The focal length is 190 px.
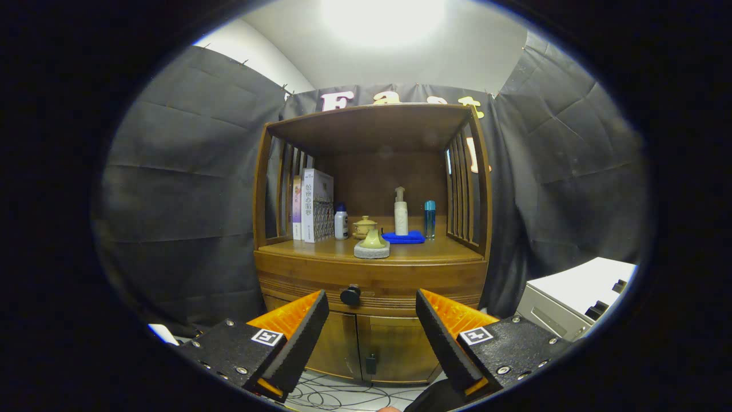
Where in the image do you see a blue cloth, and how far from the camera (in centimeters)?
[409, 238], 51.4 centimeters

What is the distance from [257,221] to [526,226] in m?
1.250

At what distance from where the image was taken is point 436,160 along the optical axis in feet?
2.163

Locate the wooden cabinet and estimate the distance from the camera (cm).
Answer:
(372, 343), 34.1 cm

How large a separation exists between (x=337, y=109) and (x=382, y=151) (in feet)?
1.058

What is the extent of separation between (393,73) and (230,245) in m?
2.772

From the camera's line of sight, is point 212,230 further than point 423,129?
Yes

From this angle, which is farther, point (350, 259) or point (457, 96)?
point (457, 96)

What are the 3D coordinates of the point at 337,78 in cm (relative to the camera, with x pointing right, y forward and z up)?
(-49.9, 202.2, 227.5)

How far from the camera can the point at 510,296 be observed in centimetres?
82.7

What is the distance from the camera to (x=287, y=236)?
534 millimetres

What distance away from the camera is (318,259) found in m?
0.366

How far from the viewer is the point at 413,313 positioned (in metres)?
0.323

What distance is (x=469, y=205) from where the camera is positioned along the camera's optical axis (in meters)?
0.407

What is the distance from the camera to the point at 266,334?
0.204 feet

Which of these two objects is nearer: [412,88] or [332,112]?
[332,112]

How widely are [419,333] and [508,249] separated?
1.005 m

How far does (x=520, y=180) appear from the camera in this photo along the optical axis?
0.871 metres

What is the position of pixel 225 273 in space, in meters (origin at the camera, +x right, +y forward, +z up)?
(-0.749, 0.688, -0.353)
